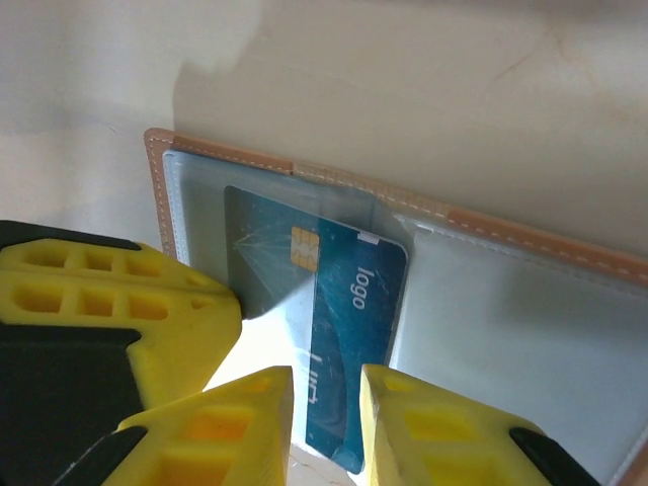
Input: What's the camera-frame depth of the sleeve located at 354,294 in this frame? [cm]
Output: About 11 cm.
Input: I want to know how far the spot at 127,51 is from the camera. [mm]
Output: Somewhere near 131 mm.
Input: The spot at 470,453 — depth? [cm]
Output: 6 cm or so.
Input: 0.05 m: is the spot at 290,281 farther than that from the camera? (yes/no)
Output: yes
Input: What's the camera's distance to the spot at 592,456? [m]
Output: That's 0.09 m.
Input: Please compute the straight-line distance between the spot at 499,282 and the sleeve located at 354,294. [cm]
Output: About 4 cm apart.
